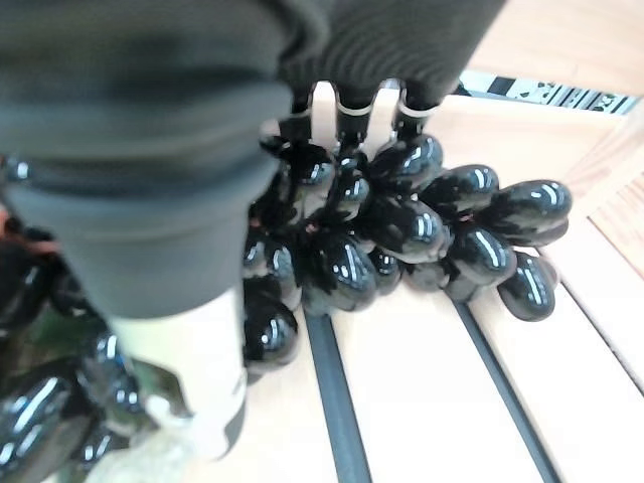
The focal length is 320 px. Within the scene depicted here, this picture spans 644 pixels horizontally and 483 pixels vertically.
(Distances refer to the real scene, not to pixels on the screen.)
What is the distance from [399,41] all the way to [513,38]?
11.6 cm

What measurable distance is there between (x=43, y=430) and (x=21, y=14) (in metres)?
0.095

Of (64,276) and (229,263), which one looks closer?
(229,263)

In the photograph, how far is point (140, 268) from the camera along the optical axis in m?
0.053

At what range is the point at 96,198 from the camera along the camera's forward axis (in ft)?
0.151

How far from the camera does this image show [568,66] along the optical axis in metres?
0.157

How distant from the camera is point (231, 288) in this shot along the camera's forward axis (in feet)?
0.216

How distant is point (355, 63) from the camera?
7.0 cm

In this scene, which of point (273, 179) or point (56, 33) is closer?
point (56, 33)

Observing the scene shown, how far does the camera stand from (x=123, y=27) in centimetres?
3.7

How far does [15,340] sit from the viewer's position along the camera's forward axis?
0.101 m

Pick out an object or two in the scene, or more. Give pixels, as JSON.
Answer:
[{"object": "dark grapes", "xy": [403, 236]}]

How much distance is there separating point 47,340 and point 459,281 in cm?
16.6

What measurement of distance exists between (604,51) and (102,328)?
251mm

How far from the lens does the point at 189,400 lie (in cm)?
7.3

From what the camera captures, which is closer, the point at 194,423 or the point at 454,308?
the point at 194,423

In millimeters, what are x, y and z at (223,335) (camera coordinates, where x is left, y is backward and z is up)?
(18, -69, -17)

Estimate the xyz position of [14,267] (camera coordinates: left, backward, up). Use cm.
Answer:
(9.0, -9.8, -0.3)
